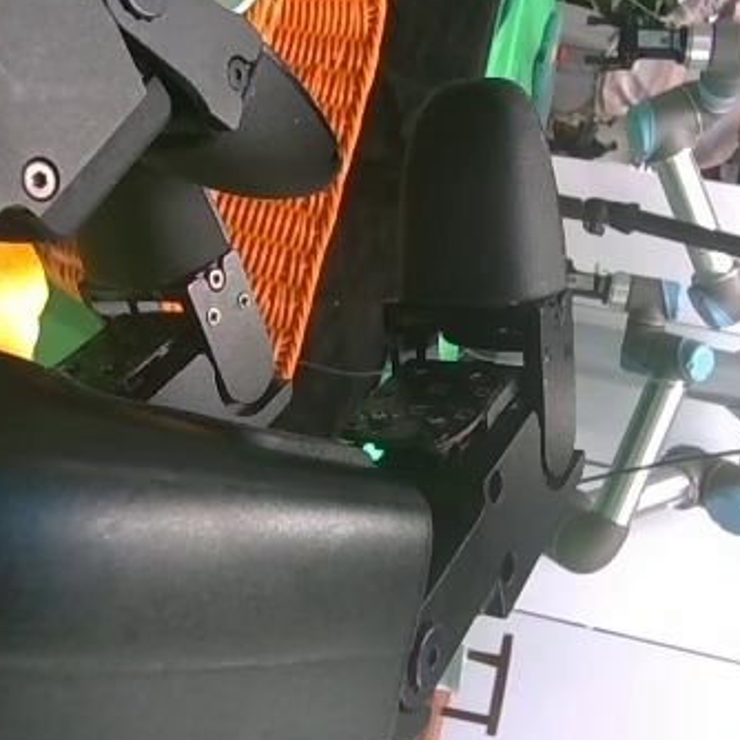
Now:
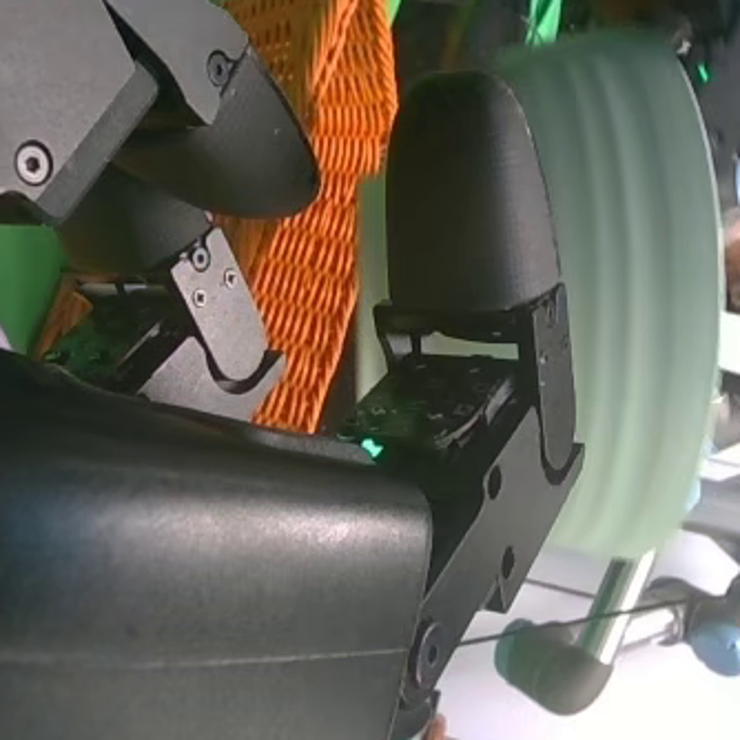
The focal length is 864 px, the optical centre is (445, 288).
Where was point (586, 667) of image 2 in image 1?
[603, 530]
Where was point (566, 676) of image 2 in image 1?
[584, 538]
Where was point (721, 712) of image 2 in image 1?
[733, 569]
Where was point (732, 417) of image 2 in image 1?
out of view
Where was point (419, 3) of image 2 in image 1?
out of view
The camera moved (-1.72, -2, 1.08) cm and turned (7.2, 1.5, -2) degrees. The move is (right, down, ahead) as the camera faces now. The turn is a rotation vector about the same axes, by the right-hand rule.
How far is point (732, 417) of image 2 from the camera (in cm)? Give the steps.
Match in image 1: out of view, so can't triangulate
Depth by eye ≈ 171.5 cm
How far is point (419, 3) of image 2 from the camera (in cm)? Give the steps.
Match in image 1: out of view, so can't triangulate
Depth by eye ≈ 117.4 cm
